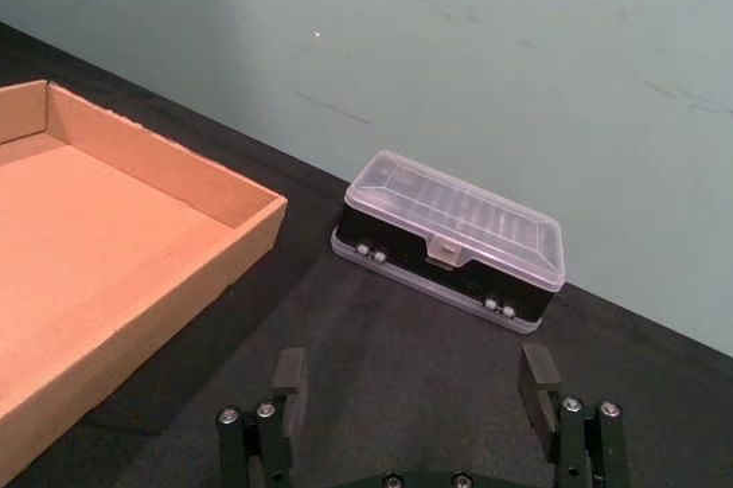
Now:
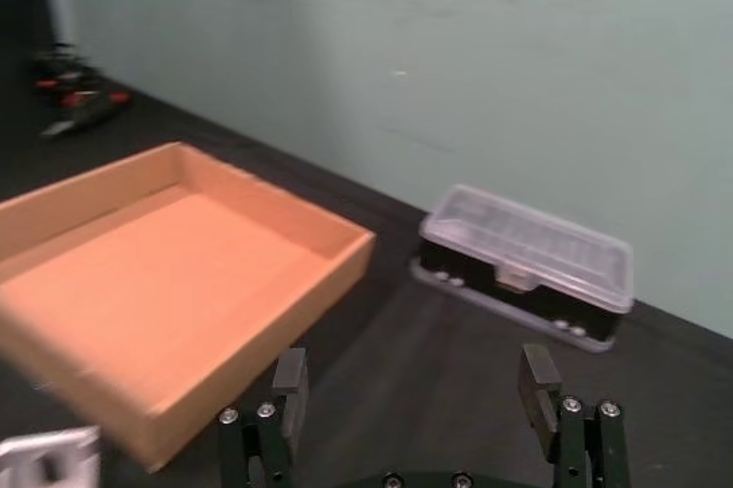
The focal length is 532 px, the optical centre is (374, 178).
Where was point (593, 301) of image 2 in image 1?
[528, 279]
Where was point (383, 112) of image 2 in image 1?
[296, 76]
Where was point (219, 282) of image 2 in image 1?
[93, 251]
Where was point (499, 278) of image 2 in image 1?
[430, 253]
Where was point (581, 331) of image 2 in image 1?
[511, 311]
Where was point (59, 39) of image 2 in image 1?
out of view
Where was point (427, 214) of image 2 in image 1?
[345, 182]
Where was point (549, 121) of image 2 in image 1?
[470, 96]
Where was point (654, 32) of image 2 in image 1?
[580, 11]
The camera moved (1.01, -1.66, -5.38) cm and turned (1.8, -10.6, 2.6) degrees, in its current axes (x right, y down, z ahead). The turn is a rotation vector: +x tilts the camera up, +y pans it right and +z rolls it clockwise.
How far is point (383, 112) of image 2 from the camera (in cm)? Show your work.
Match in image 1: (296, 76)
Lens distortion: small
Without the rotation = (296, 76) rotated by (-1.8, 10.6, -2.6) degrees = (391, 96)
Shift in y = 96 − 112 = -16 px
Pixels from centre = 96 − 178 = -82 px
Depth = (focal length × move down − pixels from centre × move ahead) / shift = (532 × (-1.66) − (-82) × (-5.38)) / (-16) = (-883.12 − 441.16) / (-16) = -1324.28 / (-16) = 82.8 cm
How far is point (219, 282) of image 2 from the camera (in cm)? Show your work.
Match in image 1: (93, 251)
Lens distortion: small
Without the rotation = (93, 251) rotated by (-1.8, 10.6, -2.6) degrees = (211, 272)
Shift in y = 272 − 282 = -10 px
Pixels from centre = 272 − 178 = 94 px
Depth = (focal length × move down − pixels from centre × move ahead) / shift = (532 × (-1.66) − 94 × (-5.38)) / (-10) = (-883.12 − (-505.72)) / (-10) = -377.4 / (-10) = 37.7 cm
